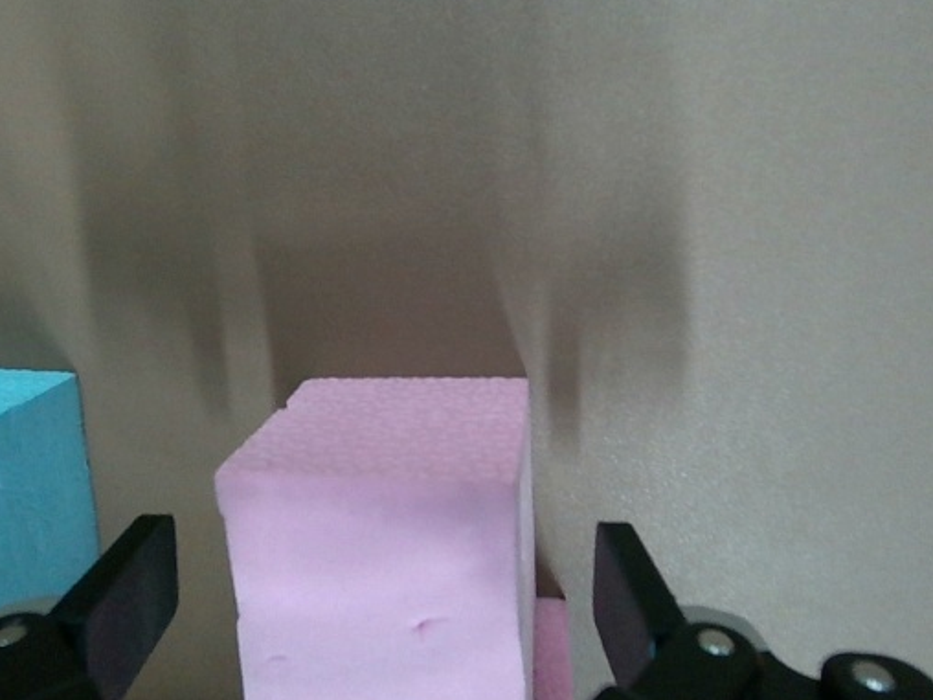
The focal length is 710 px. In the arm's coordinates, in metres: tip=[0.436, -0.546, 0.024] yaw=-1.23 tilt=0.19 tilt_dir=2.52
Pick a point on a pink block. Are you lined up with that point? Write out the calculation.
Pink block: at (382, 548)
Where the gripper would land: (387, 558)
Gap right in the image ~ 0.007 m
Gap up in the image ~ 0.022 m
Image right, in the arm's axes = (cos(yaw), sin(yaw)) = (cos(-1.23), sin(-1.23)) = (0.334, -0.942)
Image up, in the arm's axes = (-sin(yaw), cos(yaw)) = (0.942, 0.334)
Move = gap right * image right + gap up * image up = 0.007 * (0.334, -0.942) + 0.022 * (0.942, 0.334) = (0.023, 0.001) m
Target = tip + move = (0.436, -0.546) + (0.023, 0.001) = (0.459, -0.545) m
Length of the move = sqrt(0.023**2 + 0.001**2) = 0.023 m
Lined up (within 0.02 m)? 0.023 >= 0.02, so no
